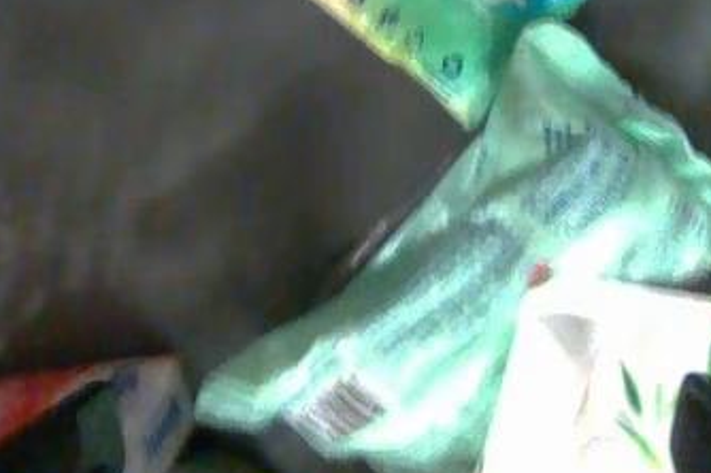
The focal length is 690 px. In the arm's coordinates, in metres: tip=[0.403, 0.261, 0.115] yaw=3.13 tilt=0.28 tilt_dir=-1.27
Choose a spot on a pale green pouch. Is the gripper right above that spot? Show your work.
Pale green pouch: at (582, 192)
Where the gripper would land: (421, 279)
Offset right in the picture ≈ 0.033 m
Offset up in the picture ≈ 0.020 m
Picture right, in the arm's axes = (cos(yaw), sin(yaw)) = (cos(3.13), sin(3.13)) = (-1.000, 0.012)
Picture up, in the arm's axes = (-sin(yaw), cos(yaw)) = (-0.012, -1.000)
Move = offset right × picture right + offset up × picture up = 0.033 × (-1.000, 0.012) + 0.020 × (-0.012, -1.000) = (-0.033, -0.020) m
Target = tip + move = (0.403, 0.261) + (-0.033, -0.020) = (0.370, 0.241) m
Distance to move = √((-0.033)² + (-0.020)²) = 0.039 m
Lined up (within 0.02 m)? 0.039 ≥ 0.02, so no
